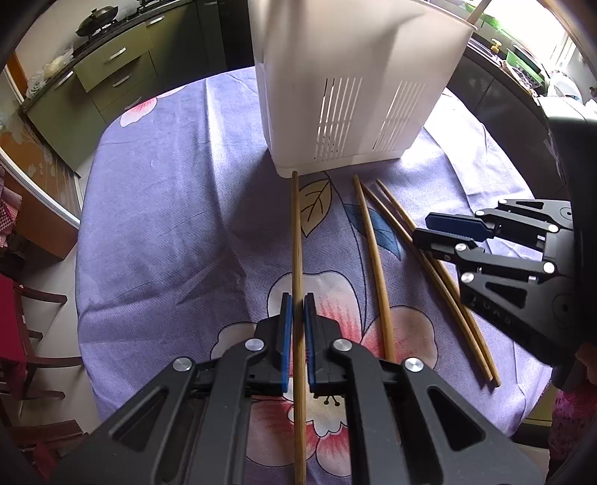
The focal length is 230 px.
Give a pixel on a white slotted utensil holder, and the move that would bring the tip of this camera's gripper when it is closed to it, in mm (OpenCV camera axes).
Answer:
(354, 81), offset (34, -130, -24)

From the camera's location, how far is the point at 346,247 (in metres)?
0.169

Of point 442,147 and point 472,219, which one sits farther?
point 442,147

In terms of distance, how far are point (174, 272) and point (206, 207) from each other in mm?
59

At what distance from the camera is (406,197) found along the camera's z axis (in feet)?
0.619

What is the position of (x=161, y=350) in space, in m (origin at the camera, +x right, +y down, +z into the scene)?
(-0.100, 0.079, 0.136)

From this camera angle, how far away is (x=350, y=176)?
0.193 meters

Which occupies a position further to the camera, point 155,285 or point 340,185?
point 340,185

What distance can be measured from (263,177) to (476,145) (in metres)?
0.299

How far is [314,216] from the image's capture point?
177 mm

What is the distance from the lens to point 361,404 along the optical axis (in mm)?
51

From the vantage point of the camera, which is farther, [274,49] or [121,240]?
[121,240]

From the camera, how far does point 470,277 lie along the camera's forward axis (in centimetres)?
9.7

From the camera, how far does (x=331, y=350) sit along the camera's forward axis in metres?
0.076

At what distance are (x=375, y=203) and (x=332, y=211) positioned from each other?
4.0cm

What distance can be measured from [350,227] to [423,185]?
0.310ft

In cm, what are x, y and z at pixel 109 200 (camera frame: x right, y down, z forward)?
(-19.8, -4.6, 18.1)

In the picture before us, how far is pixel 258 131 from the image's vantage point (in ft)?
0.688
